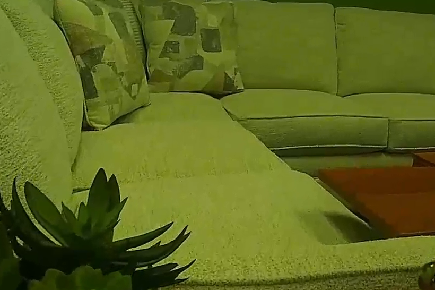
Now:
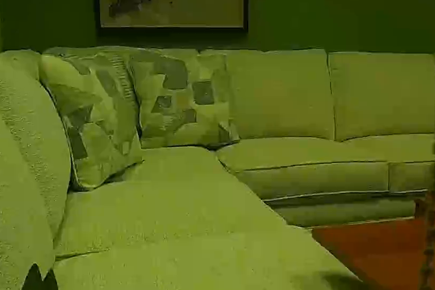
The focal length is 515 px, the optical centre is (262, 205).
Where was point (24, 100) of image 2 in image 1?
[44, 36]
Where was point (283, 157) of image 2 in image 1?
[286, 108]
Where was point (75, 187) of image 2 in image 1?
[86, 126]
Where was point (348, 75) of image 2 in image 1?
[354, 30]
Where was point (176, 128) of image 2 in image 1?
[183, 74]
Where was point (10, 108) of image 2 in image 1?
[32, 43]
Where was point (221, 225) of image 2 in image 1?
[229, 167]
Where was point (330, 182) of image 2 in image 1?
[331, 135]
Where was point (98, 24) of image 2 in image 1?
out of view
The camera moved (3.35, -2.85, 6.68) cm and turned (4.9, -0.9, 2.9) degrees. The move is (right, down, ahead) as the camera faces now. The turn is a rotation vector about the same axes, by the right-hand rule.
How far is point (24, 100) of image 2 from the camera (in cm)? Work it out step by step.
In image 1: (44, 36)
Lens distortion: too large to triangulate
Depth by eye ≈ 117.4 cm
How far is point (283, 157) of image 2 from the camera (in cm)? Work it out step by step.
In image 1: (286, 108)
Lens distortion: small
Without the rotation = (286, 108) rotated by (-4.9, 0.9, -2.9) degrees = (290, 152)
Parallax in x = 290 - 283 = 7 px, too small to triangulate
Depth by eye ≈ 205.2 cm
